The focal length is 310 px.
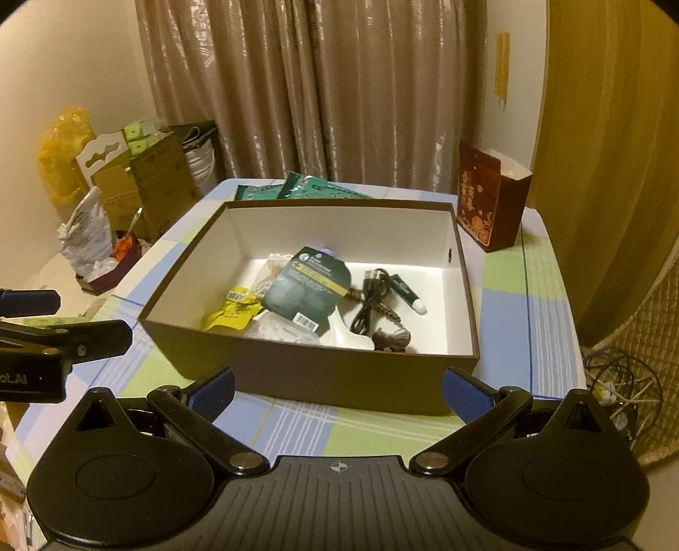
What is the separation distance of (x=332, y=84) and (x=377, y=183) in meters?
0.584

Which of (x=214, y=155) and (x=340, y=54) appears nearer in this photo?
(x=340, y=54)

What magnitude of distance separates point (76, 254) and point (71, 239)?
0.068 metres

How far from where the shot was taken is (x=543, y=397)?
0.317 m

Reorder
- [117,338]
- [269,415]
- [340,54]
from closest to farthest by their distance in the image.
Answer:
[117,338] < [269,415] < [340,54]

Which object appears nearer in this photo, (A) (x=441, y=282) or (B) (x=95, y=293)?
(A) (x=441, y=282)

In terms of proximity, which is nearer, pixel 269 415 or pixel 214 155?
pixel 269 415

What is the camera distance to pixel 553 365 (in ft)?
1.127

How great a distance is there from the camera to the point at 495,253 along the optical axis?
1.671ft

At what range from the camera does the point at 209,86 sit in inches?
54.37

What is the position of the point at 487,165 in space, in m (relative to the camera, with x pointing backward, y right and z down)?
(-0.417, 0.228, -0.192)

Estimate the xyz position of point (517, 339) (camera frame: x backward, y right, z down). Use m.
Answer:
(-0.381, 0.245, 0.066)

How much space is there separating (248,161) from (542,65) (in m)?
1.594

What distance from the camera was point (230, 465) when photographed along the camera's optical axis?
0.053 m

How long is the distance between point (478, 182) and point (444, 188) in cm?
111.4

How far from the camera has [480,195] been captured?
18.34 inches

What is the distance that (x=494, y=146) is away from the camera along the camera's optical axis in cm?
95.1

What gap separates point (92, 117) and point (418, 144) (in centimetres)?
181.1

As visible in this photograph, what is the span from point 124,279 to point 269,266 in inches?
13.05

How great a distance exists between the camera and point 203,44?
1207 mm

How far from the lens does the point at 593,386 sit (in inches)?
19.46

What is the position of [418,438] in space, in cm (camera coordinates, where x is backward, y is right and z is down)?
(-30.9, 8.7, 15.8)

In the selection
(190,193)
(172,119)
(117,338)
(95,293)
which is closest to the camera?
(117,338)
